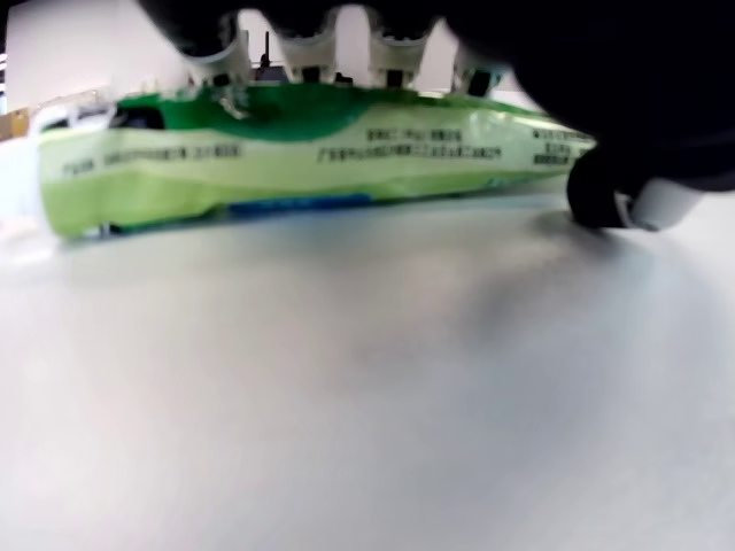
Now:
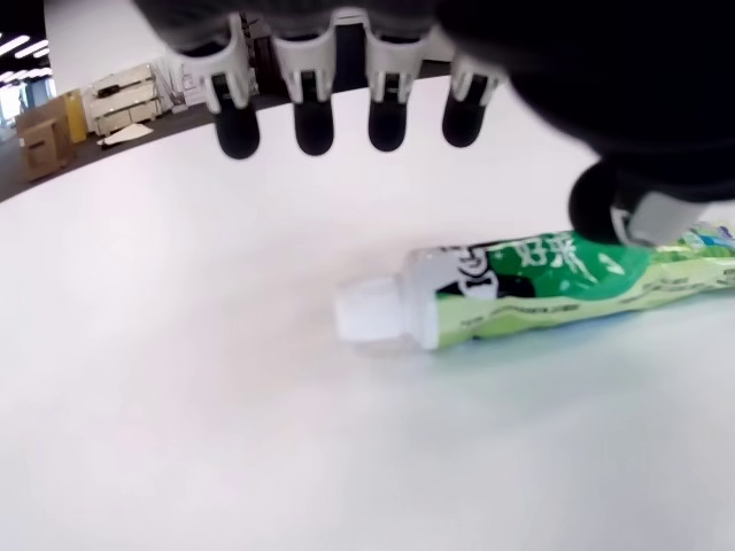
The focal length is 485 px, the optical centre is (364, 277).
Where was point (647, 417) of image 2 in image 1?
[417, 350]
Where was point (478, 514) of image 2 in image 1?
[64, 441]
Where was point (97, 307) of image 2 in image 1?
out of view
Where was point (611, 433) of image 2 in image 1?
[335, 365]
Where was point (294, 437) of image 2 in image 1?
out of view
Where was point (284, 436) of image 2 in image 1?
out of view
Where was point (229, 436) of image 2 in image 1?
out of view
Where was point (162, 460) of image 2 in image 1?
out of view
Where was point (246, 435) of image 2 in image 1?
out of view
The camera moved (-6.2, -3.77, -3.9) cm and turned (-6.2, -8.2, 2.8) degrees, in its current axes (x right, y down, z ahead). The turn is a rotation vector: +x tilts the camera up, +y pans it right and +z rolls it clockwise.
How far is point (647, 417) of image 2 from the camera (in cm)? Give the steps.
Same point in image 1: (417, 350)
Lens distortion: too large to triangulate
Estimated depth: about 11.5 cm
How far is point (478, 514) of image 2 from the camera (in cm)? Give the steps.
Same point in image 1: (64, 441)
Lens distortion: too large to triangulate
Estimated depth: about 10.3 cm
